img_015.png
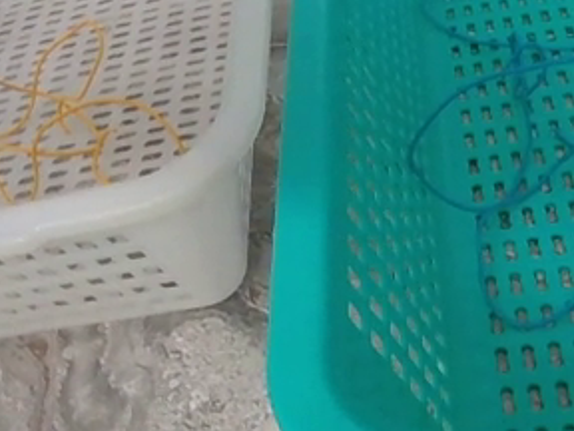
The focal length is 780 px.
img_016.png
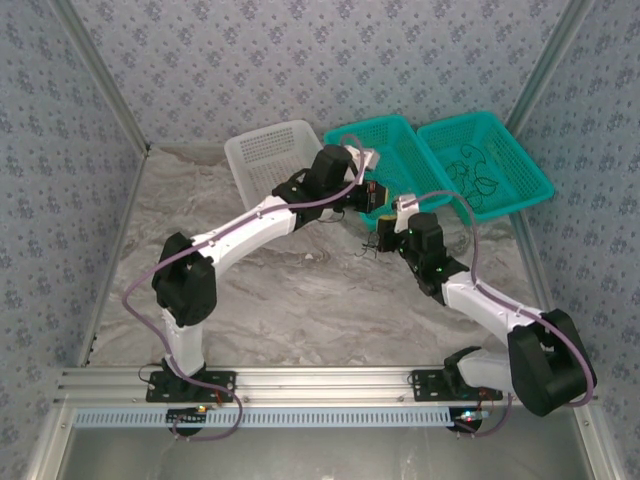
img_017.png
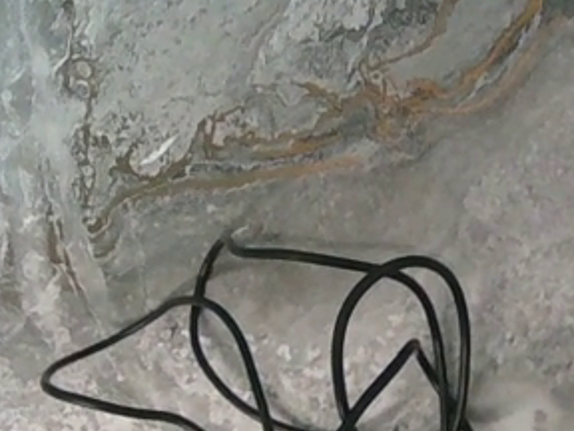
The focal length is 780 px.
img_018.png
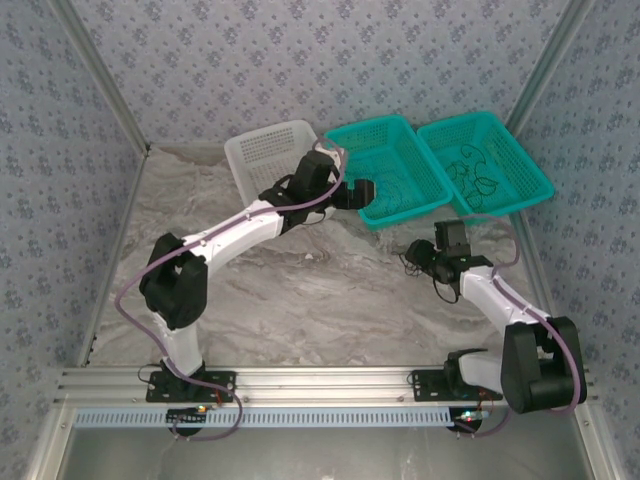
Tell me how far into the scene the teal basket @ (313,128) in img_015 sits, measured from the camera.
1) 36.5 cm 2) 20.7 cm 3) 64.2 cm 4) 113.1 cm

2

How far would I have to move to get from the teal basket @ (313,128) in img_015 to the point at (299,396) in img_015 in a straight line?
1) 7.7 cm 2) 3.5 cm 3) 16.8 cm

1

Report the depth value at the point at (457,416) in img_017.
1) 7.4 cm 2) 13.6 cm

2

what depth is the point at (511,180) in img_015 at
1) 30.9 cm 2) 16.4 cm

1

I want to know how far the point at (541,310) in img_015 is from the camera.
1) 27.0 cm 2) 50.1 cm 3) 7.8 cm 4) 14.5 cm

1

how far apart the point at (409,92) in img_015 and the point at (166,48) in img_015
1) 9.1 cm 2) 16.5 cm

2

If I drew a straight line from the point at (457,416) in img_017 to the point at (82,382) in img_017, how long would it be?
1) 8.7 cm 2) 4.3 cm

1

